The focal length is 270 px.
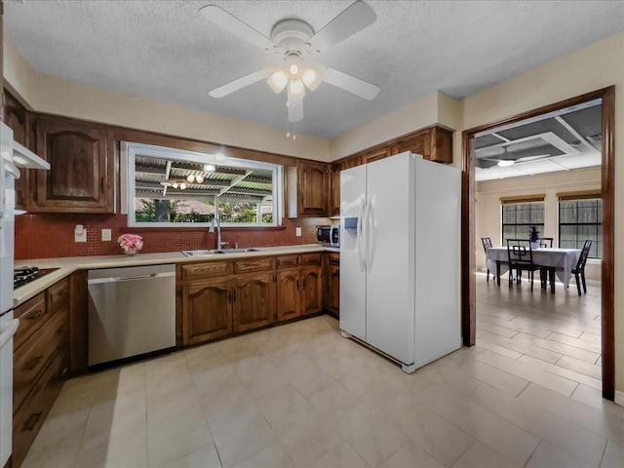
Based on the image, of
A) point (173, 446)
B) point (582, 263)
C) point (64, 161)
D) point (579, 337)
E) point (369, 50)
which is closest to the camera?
point (173, 446)

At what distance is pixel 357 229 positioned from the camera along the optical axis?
8.68ft

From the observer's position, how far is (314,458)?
138cm

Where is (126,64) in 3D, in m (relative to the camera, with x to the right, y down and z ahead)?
(-1.47, -1.34, 2.13)

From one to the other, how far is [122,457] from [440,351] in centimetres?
236

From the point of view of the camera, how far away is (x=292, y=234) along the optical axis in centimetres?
391

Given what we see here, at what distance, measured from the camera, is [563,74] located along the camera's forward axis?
80.2 inches

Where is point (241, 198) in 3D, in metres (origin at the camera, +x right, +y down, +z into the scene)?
(-0.94, -0.47, 3.58)

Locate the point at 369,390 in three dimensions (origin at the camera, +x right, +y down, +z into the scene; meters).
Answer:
(0.41, 1.13, 1.94)

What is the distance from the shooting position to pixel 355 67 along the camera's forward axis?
2.18 m

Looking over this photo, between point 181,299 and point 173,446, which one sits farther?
point 181,299

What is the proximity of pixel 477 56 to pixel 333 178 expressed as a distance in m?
2.24

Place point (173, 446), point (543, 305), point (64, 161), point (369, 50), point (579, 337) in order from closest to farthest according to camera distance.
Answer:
point (173, 446) < point (369, 50) < point (64, 161) < point (579, 337) < point (543, 305)

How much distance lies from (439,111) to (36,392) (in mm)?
3575

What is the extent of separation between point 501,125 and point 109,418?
373 centimetres

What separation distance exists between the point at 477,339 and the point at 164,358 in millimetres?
3078

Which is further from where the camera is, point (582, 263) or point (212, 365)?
point (582, 263)

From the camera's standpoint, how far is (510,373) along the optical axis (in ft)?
7.09

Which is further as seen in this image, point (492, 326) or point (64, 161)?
point (492, 326)

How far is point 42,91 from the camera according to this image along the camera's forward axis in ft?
7.36

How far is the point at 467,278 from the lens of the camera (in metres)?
2.66

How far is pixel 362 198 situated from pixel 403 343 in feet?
4.35

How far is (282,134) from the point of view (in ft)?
11.6
